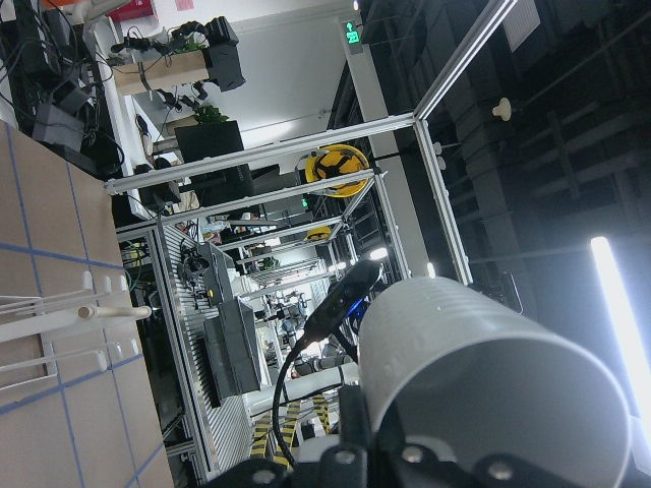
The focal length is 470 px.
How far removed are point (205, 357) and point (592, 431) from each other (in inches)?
79.63

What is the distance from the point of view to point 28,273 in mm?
785

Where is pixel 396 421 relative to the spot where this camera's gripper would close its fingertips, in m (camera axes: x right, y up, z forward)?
(0.007, 0.008, -0.027)

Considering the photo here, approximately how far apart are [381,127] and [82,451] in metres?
1.055

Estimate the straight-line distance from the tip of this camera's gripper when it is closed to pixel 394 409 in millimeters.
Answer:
22

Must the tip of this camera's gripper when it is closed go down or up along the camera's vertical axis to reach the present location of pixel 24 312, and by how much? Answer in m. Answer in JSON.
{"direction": "down", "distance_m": 0.048}

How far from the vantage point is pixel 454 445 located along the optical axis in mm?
195

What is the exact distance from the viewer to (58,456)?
73.5cm

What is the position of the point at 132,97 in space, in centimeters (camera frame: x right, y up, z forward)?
(-95.1, 72.5, 229.4)

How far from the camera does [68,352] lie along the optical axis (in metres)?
0.854

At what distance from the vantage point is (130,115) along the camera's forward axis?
216.0 cm

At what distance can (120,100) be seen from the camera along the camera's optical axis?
2073mm

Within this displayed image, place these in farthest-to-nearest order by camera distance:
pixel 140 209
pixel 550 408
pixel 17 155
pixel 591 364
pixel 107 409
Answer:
pixel 140 209, pixel 107 409, pixel 17 155, pixel 550 408, pixel 591 364

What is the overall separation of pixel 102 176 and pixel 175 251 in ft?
2.575

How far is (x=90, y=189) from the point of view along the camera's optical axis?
1.174 metres

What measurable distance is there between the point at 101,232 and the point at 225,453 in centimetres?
122.9

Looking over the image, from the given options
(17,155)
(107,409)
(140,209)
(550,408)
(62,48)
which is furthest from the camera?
(140,209)

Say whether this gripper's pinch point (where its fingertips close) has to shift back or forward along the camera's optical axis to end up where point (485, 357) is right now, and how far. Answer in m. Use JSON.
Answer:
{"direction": "forward", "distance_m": 0.043}

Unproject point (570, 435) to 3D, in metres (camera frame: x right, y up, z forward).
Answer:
(0.080, -0.063, 0.156)

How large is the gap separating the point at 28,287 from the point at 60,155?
42.7 cm

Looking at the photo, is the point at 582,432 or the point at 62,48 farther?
the point at 62,48

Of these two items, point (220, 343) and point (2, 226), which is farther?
point (220, 343)

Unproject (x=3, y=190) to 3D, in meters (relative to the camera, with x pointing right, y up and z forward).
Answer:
(-0.533, 0.091, 0.771)

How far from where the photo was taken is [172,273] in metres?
1.901

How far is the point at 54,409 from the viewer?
76.0cm

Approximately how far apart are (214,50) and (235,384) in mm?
1465

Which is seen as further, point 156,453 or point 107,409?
point 156,453
